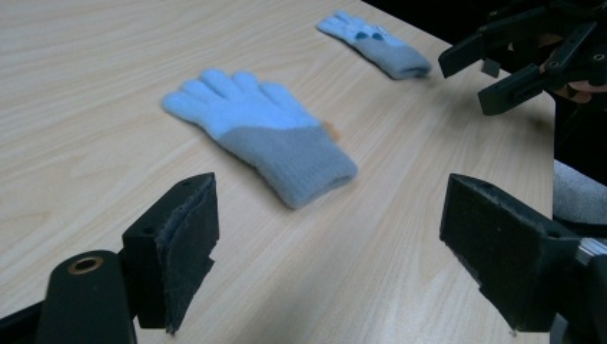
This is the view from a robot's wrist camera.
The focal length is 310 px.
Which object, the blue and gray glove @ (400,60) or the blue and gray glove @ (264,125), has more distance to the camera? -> The blue and gray glove @ (400,60).
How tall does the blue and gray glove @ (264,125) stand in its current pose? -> Around 1.9 centimeters.
